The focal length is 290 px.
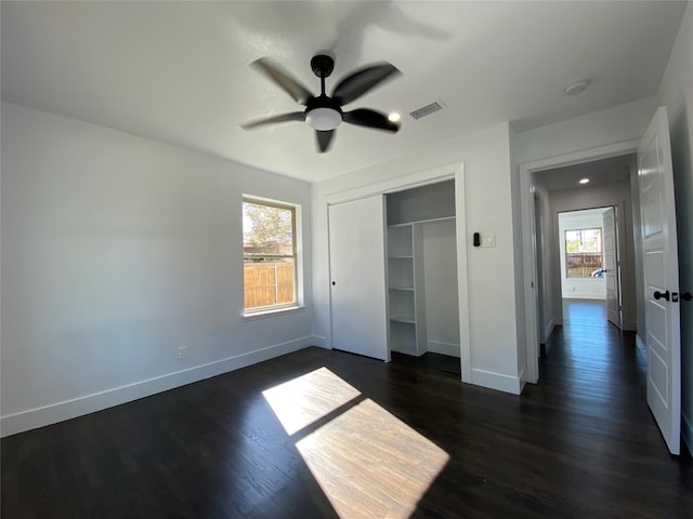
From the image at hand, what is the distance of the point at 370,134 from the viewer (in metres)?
2.91

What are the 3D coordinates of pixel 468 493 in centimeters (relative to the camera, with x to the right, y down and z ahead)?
(65, 126, 155)

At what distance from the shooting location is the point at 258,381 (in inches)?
125

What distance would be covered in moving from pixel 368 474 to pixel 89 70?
3124 mm

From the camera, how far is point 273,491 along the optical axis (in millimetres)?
1611

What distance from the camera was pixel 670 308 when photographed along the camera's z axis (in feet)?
5.80

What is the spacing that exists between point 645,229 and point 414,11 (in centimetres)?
246

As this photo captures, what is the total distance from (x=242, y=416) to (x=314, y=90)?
106 inches

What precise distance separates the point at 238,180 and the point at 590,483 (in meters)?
4.09

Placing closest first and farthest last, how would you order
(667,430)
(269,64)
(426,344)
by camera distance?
(269,64) → (667,430) → (426,344)

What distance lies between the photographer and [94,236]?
2.61 m

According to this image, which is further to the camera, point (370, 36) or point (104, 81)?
point (104, 81)

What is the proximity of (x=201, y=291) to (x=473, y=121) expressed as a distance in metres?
3.35

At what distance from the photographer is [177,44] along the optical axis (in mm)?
1702

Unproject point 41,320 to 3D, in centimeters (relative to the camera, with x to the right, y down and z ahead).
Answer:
(-247, 50, 234)

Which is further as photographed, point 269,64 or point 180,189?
point 180,189

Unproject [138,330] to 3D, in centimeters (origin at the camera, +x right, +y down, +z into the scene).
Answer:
(-203, 69, 282)

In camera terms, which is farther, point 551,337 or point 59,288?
point 551,337

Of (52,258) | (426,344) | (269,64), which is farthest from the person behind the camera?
(426,344)

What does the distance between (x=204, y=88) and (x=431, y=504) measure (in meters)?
2.97

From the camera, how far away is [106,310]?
2.65 meters

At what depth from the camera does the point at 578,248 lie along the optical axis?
9.37m

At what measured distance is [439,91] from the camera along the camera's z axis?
2.24 meters
